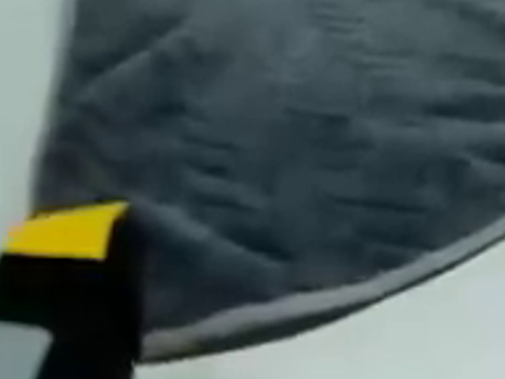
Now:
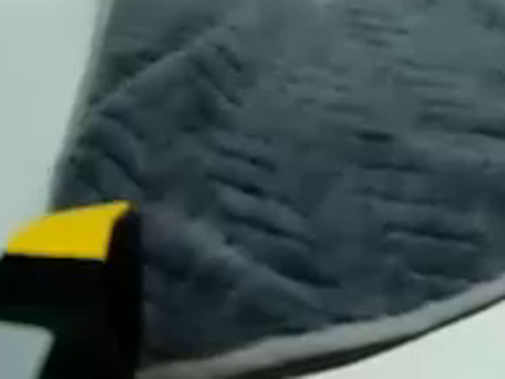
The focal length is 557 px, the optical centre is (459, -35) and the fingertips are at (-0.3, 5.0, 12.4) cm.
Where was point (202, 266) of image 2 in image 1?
[173, 243]
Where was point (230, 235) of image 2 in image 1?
[197, 214]
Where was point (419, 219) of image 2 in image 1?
[372, 194]
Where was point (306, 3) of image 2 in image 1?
out of view
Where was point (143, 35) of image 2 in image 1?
[108, 33]
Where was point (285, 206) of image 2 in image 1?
[248, 186]
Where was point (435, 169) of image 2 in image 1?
[387, 147]
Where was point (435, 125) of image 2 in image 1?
[387, 106]
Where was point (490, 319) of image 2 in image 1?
[441, 284]
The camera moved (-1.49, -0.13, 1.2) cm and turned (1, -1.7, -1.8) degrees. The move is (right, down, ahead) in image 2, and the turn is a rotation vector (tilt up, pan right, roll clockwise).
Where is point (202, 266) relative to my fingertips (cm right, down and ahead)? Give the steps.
In image 1: (173, 243)
Lens distortion: too large to triangulate
Depth by eye ~ 13.2 cm
Right of the camera ~ -7.5 cm
Down from the camera ~ 8.7 cm
From the fingertips = (right, down, depth) - fingertips = (-7.5, 8.7, 13.2) - (-0.3, 5.0, 12.4) = (-7.2, 3.7, 0.8) cm
Would closing now pinch that exact spot? no
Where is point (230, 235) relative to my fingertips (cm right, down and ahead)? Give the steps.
In image 1: (197, 214)
Lens distortion: too large to triangulate
Depth by eye ~ 14.6 cm
Right of the camera ~ -7.0 cm
Down from the camera ~ 8.3 cm
From the fingertips = (right, down, depth) - fingertips = (-7.0, 8.3, 14.6) - (-0.3, 5.0, 12.4) = (-6.7, 3.3, 2.2) cm
Would closing now pinch that exact spot? no
